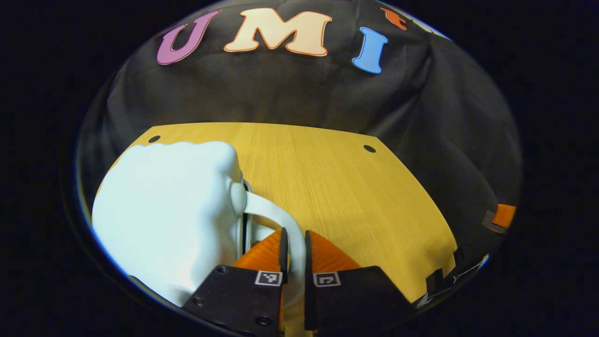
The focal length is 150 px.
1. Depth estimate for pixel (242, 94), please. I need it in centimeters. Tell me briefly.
Pixel (242, 94) sits about 42.7cm away.
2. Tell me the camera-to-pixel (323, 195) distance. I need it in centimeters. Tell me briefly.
It's about 25.6cm away.
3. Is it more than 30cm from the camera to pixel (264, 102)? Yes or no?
yes
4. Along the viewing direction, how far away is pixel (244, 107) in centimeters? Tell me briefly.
I'd say 46.5cm.
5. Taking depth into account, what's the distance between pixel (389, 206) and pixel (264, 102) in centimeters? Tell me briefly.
My estimate is 51.3cm.
